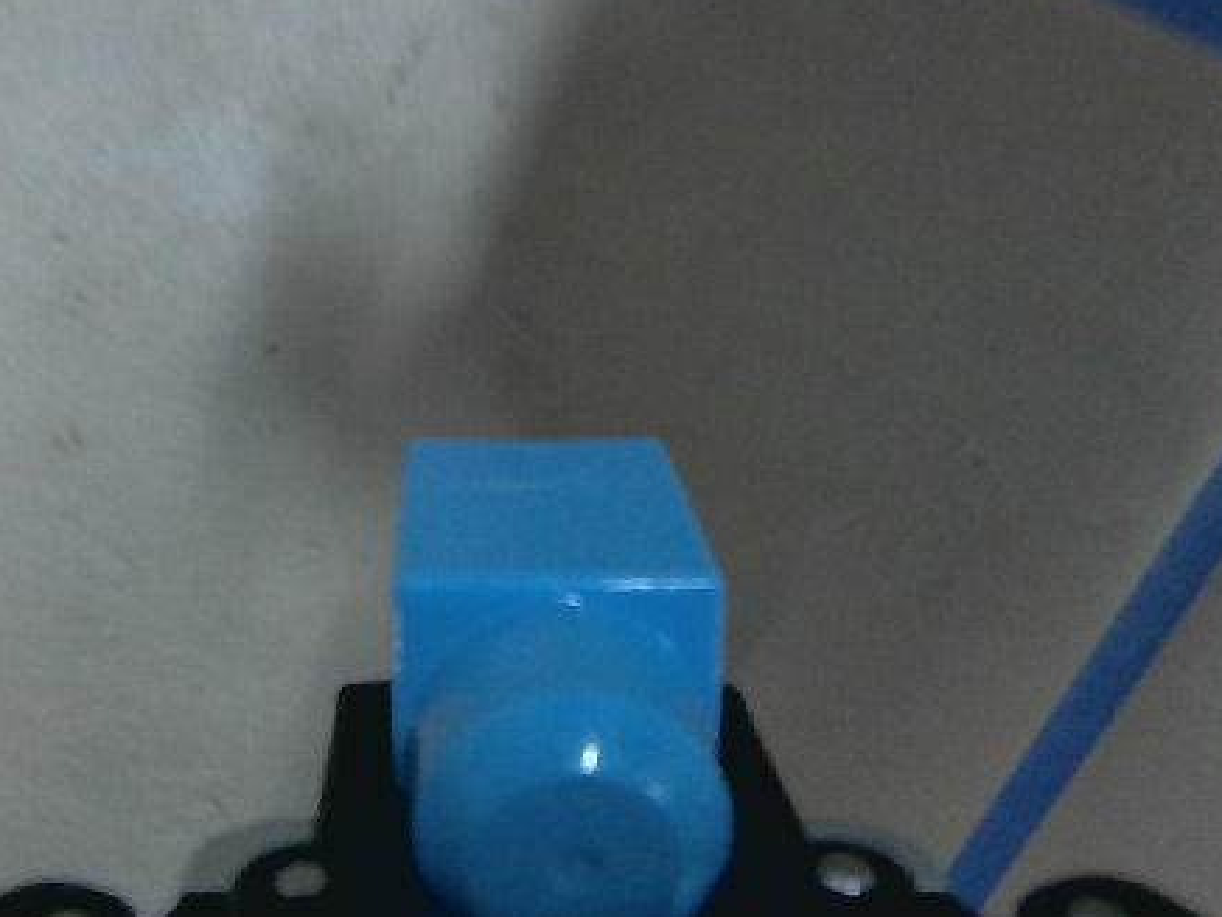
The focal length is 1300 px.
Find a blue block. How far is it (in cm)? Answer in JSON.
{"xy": [561, 593], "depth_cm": 13.0}
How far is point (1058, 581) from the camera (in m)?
0.212
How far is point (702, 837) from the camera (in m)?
0.120
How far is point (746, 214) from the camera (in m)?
0.194
